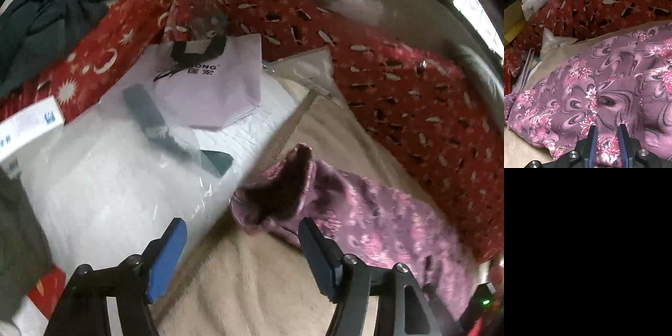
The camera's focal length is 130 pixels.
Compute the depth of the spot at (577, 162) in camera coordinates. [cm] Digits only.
7.2

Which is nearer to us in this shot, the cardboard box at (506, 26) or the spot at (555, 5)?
spot at (555, 5)

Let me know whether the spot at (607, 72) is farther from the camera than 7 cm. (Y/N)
Y

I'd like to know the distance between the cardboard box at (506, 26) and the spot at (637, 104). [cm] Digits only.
82.7

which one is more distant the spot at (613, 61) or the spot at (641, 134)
spot at (613, 61)

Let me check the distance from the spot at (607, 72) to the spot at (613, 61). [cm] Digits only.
2.0

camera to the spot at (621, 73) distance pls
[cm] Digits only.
15.4

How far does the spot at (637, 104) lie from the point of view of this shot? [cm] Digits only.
11.4

